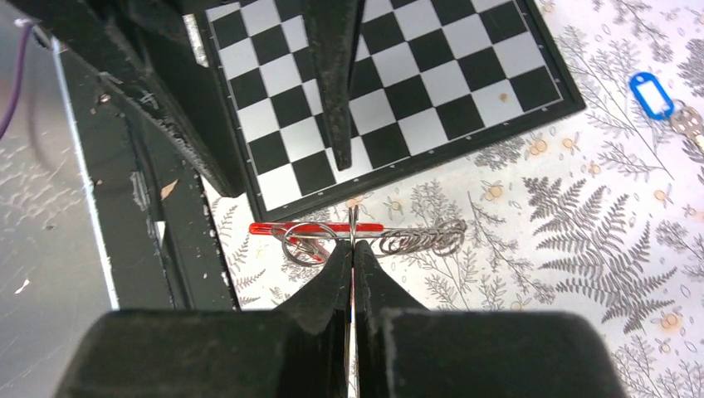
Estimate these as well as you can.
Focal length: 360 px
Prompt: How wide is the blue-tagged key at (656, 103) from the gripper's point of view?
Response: 2.4 cm

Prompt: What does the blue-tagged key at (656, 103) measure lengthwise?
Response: 4.8 cm

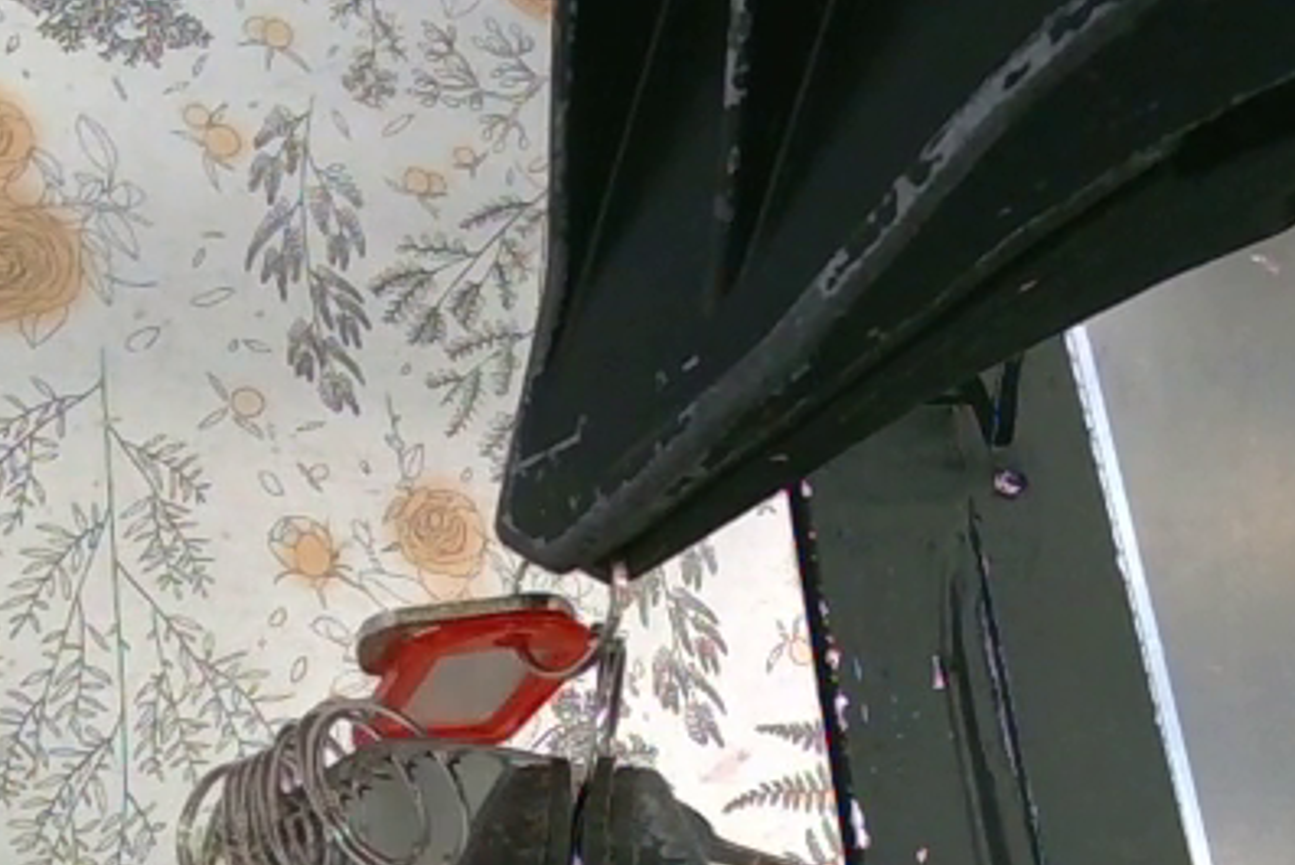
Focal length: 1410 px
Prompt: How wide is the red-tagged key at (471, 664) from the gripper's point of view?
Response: 2.4 cm

